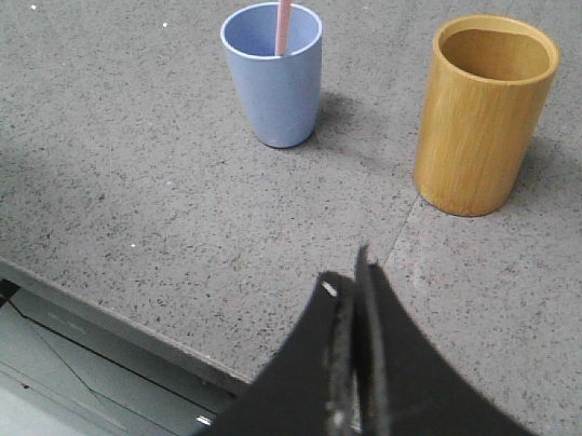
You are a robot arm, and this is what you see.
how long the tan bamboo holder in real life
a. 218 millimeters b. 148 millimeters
b. 148 millimeters
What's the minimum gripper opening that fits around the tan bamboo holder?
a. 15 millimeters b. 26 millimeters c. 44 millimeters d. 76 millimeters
d. 76 millimeters
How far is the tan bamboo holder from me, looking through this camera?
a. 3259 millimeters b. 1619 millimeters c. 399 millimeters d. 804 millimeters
c. 399 millimeters
